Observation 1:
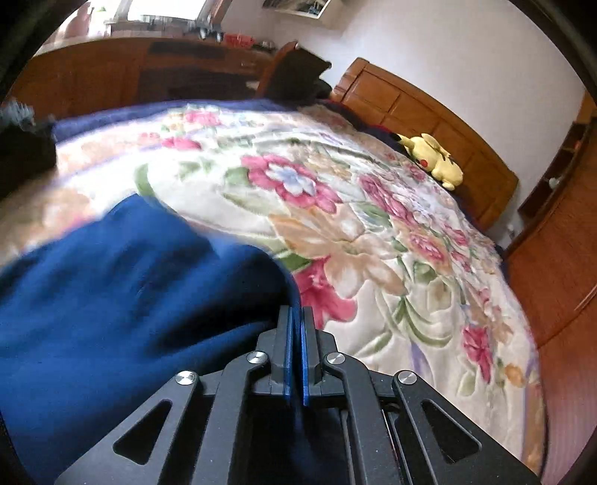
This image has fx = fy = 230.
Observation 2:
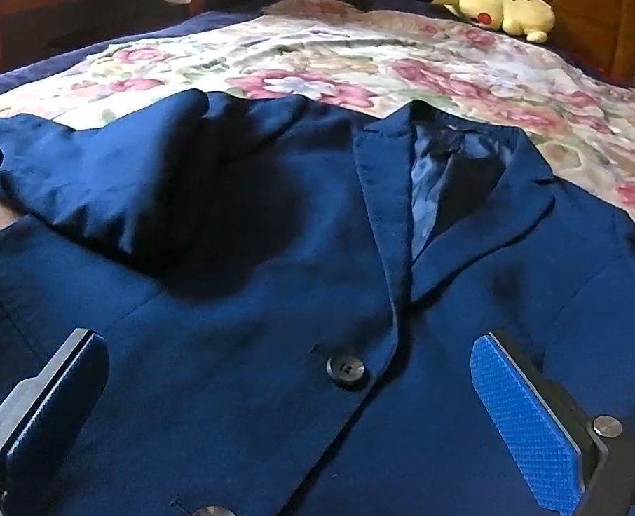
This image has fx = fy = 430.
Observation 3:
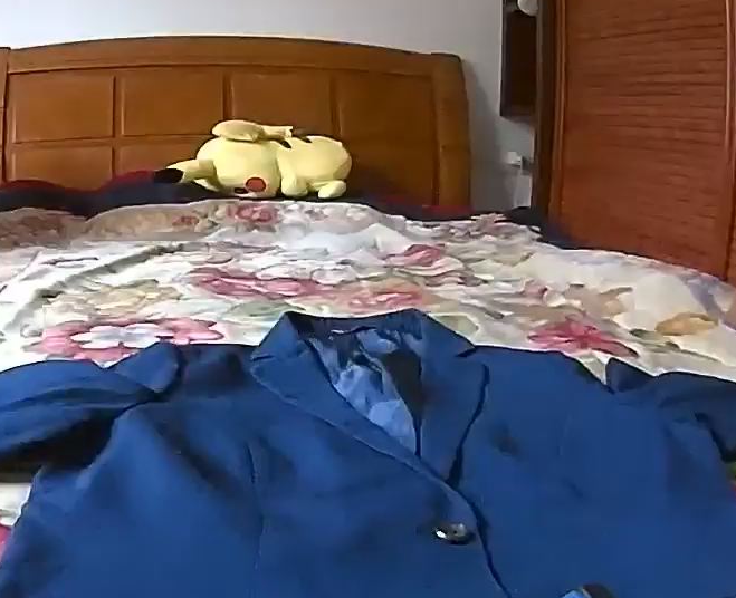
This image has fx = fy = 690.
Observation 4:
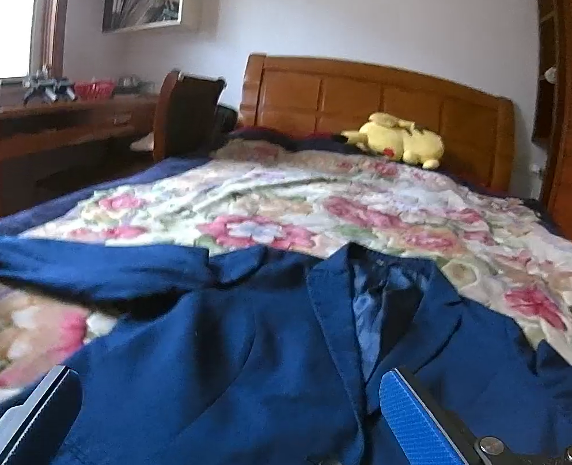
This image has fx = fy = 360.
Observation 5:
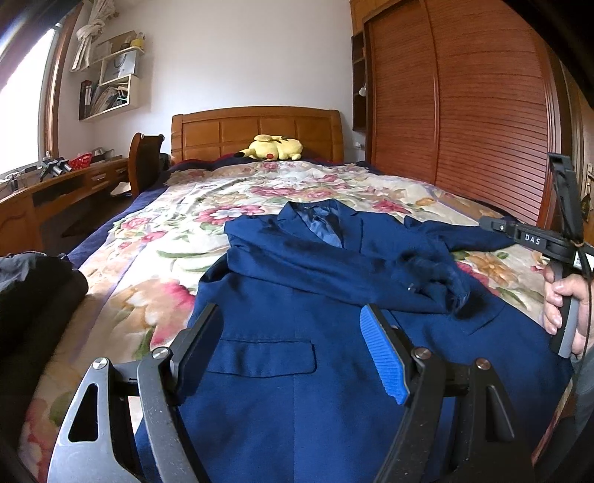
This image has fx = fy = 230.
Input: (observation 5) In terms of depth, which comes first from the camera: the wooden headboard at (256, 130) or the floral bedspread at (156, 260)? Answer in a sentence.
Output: The floral bedspread is closest.
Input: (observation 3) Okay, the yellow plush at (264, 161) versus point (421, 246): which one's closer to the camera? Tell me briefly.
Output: Should be point (421, 246).
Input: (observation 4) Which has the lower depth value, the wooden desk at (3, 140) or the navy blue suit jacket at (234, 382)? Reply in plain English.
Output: The navy blue suit jacket, by the look of it.
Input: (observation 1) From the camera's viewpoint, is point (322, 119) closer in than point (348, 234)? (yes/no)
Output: no
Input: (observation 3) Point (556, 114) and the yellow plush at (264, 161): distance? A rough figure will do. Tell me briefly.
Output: Roughly 788 mm in a straight line.
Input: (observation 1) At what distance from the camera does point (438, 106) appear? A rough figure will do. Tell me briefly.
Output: About 1116 mm.
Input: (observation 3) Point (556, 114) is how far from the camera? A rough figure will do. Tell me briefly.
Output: 1783 mm.
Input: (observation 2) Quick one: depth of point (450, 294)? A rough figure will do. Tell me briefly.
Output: 257 mm from the camera.
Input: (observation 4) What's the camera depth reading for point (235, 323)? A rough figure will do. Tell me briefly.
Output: About 346 mm from the camera.
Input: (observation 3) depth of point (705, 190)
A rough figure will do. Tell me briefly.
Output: 1249 mm.
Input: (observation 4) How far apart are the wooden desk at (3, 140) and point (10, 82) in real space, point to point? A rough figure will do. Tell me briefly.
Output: roughly 524 mm
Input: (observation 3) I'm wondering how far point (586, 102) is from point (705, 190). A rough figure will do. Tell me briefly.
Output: Around 508 mm.
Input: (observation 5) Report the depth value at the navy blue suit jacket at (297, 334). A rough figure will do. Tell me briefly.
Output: 240 mm.
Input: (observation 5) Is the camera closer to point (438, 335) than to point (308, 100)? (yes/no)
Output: yes
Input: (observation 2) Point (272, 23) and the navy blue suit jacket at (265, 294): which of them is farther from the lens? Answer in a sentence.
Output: Point (272, 23) is the farther one.
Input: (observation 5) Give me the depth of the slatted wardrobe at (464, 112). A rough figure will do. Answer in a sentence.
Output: It's 697 mm away.
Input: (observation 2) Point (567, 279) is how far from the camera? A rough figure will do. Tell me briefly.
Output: About 279 mm from the camera.
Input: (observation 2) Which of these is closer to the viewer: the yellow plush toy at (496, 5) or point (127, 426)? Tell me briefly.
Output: Looks like point (127, 426).
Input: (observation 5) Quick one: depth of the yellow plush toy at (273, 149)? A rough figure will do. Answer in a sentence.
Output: It's 1531 mm away.
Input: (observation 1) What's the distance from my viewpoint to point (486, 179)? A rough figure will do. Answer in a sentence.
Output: I'd say 1147 mm.
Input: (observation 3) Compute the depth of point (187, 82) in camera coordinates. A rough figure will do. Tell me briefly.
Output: Somewhere near 1838 mm.
